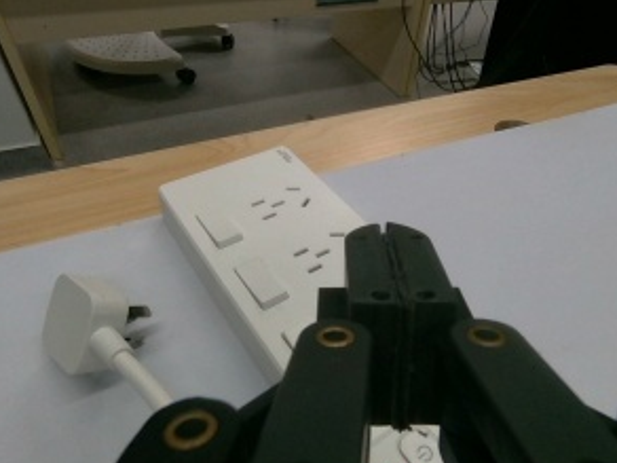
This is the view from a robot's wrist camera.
Between the white plug located at x=85, y=322 and the point at x=343, y=49, the one lying at greater depth is the point at x=343, y=49.
The camera's distance to the strip located at x=248, y=223 comes out to 25 centimeters.
The 3D distance between the white plug located at x=85, y=322 and the strip located at x=248, y=223 comes to 9 centimeters.
Measured in 3D, the distance from the point at x=197, y=360 to the point at x=381, y=174 is 18 centimeters.
Between the point at x=474, y=273 and the point at x=588, y=387, the object deeper in the scene is the point at x=474, y=273.
